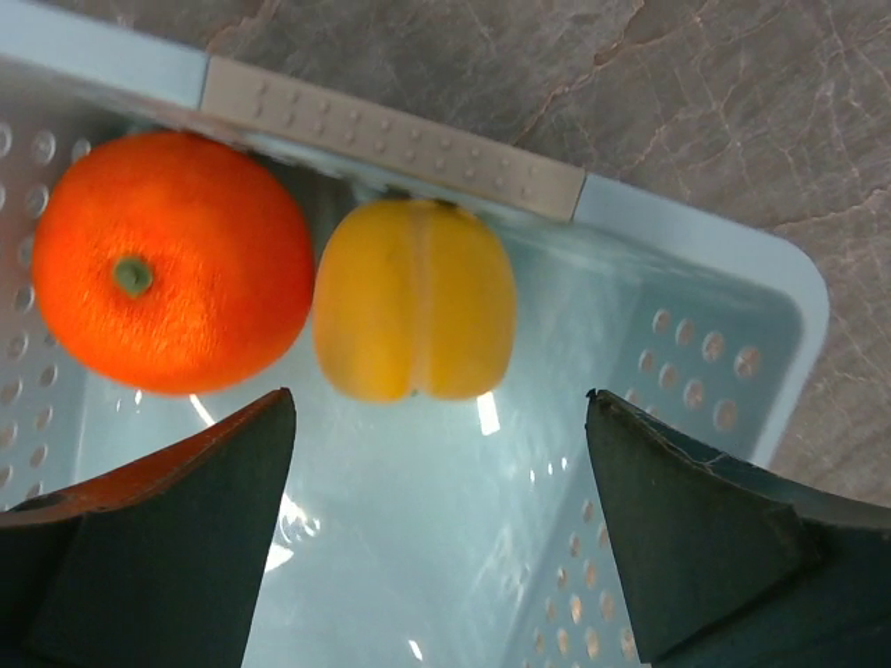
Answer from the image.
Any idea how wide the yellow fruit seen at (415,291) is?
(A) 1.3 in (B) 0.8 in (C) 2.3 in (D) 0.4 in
(C) 2.3 in
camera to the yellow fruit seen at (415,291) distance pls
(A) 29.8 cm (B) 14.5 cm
(B) 14.5 cm
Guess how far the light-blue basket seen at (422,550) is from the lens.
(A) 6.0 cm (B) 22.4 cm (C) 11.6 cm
(B) 22.4 cm
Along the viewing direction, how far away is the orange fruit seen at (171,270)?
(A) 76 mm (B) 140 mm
(B) 140 mm
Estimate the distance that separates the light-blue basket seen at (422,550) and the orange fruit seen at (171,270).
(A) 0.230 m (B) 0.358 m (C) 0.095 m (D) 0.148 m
(D) 0.148 m
